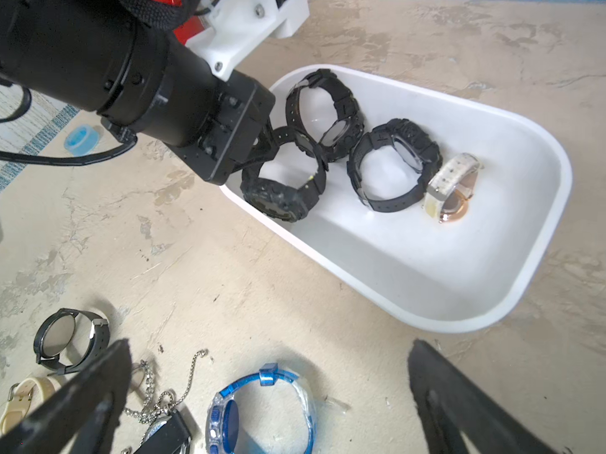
Assuming the lens faces south, is the small white-strapped watch located at (449, 189) east or west of the tan watch located at (36, 388)? west
To push the blue watch located at (223, 411) away from the tan watch located at (36, 388), should I put my hand on the right or left side of the blue watch located at (223, 411), as seen from the camera? left
Ranking the objects by how close they appear to the image's bottom edge, closest first, does the blue watch located at (223, 411) rank above the small white-strapped watch located at (449, 189)? yes
Reading the camera's view from left to right, is the gripper reached before the small white-strapped watch located at (449, 189)? yes
